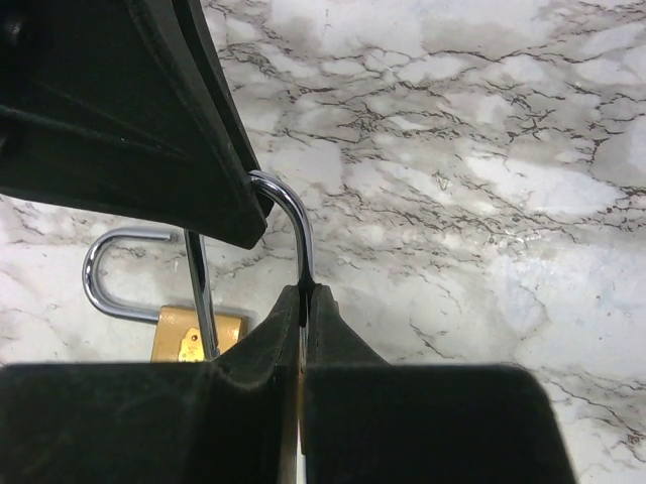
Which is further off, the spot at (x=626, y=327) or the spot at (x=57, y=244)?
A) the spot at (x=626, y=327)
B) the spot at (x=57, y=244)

B) the spot at (x=57, y=244)

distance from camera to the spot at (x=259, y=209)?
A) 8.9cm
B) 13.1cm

B) 13.1cm

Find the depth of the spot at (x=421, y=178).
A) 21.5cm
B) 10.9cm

A) 21.5cm

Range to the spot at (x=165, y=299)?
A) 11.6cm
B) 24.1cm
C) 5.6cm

B) 24.1cm

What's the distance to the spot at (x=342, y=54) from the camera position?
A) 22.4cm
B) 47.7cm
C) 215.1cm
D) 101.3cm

A) 22.4cm

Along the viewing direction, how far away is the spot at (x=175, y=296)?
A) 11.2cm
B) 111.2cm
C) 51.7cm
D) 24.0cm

D) 24.0cm

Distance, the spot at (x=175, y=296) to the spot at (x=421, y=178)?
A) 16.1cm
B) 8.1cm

A) 16.1cm

